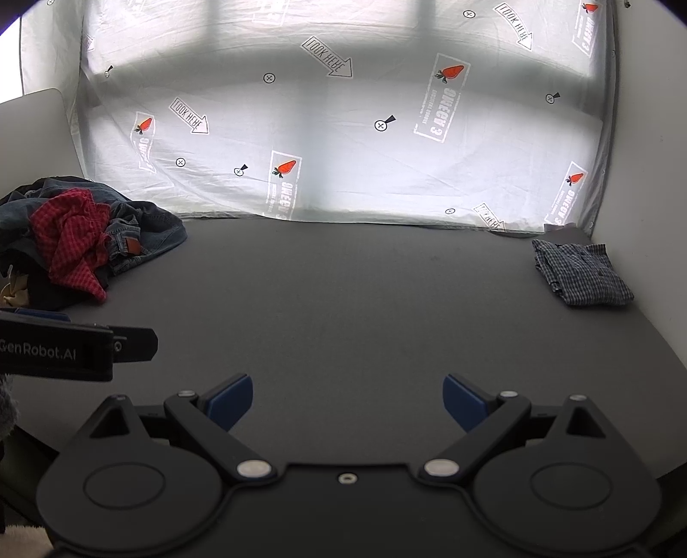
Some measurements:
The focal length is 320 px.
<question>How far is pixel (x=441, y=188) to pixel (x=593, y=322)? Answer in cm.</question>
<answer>51.6</answer>
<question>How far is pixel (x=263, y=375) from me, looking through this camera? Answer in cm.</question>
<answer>43.2</answer>
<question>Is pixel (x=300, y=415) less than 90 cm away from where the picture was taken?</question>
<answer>Yes.</answer>
